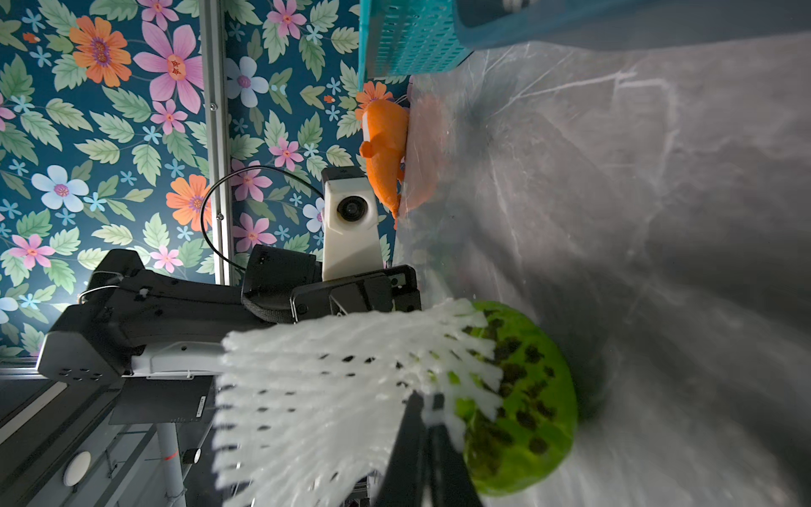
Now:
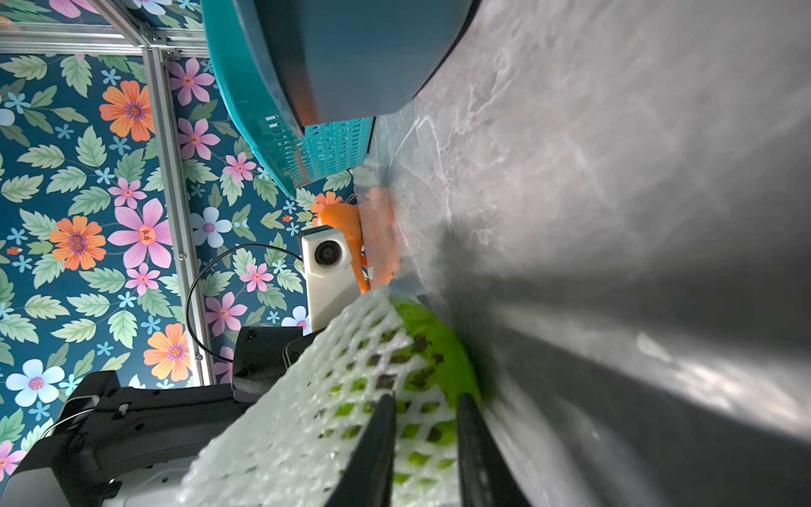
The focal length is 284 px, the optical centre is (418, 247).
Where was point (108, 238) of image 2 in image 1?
[134, 58]
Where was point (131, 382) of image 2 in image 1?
[153, 218]
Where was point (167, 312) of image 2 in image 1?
[191, 161]
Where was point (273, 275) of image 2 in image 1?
[303, 157]
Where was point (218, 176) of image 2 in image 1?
[261, 21]
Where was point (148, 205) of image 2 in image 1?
[179, 32]
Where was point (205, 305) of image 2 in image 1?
[231, 166]
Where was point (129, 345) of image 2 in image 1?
[153, 182]
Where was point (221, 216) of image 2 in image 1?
[258, 72]
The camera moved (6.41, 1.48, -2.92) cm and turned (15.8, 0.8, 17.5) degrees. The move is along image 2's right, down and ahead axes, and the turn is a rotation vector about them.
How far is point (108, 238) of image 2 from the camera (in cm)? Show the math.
In image 1: (134, 58)
Lens distortion: small, but non-square pixels can throw off triangulation
Depth by eye: about 60.8 cm
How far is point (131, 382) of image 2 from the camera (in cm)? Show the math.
In image 1: (153, 218)
Lens distortion: small, but non-square pixels can throw off triangulation
Depth by eye: about 62.4 cm
